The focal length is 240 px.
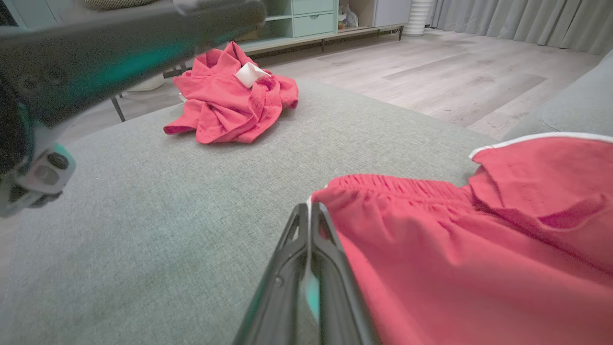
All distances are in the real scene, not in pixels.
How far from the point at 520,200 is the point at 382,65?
2027 mm

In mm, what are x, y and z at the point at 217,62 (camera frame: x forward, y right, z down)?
(371, -142, -206)

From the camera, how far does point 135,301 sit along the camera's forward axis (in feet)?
0.457

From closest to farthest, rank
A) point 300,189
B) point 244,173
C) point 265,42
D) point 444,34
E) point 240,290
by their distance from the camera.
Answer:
point 240,290 → point 300,189 → point 244,173 → point 265,42 → point 444,34

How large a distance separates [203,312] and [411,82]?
174.5cm

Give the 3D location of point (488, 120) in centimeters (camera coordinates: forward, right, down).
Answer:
(107.8, 84.8, -33.4)

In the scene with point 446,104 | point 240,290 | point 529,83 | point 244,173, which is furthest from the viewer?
point 529,83

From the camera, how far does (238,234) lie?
6.44 inches

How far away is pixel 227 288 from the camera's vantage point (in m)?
0.136

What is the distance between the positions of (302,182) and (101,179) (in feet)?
0.703

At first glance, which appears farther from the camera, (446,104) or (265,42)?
(265,42)

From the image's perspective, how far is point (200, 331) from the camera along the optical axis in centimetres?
12.2

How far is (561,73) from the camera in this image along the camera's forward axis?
1.604 metres

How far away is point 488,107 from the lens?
1.190 meters

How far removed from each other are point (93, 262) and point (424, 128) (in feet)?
1.106

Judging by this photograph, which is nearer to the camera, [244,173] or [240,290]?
[240,290]

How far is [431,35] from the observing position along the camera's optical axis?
271.9 centimetres

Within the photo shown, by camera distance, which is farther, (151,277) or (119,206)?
(119,206)

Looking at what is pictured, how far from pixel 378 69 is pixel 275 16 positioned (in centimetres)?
86.7

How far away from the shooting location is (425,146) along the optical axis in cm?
23.6

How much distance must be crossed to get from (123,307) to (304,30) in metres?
2.215

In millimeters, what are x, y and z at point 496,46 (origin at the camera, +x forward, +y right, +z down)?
(2235, 1873, -1434)

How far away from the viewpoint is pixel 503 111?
3.766 ft
